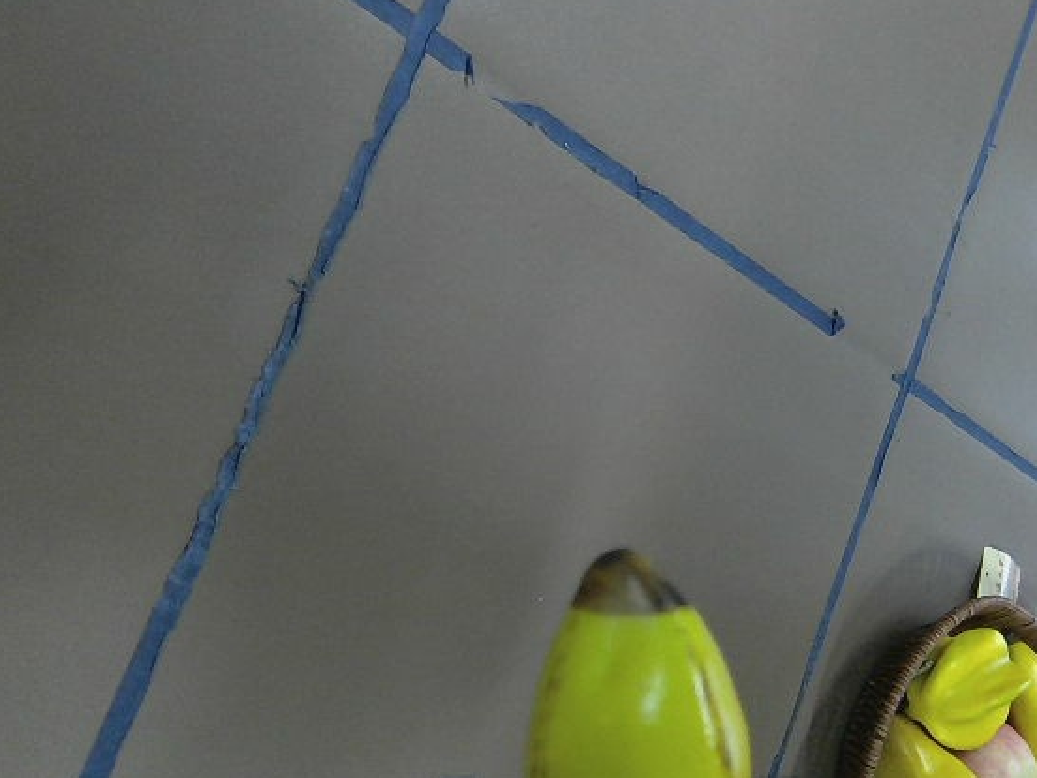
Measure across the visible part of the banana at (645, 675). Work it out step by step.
Real size ≈ 3.6 cm
Endpoints: (543, 675), (729, 675)
Size in the image = 729 - 543 = 186 px
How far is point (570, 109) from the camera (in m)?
0.39
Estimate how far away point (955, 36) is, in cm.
55.8
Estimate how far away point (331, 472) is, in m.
0.34
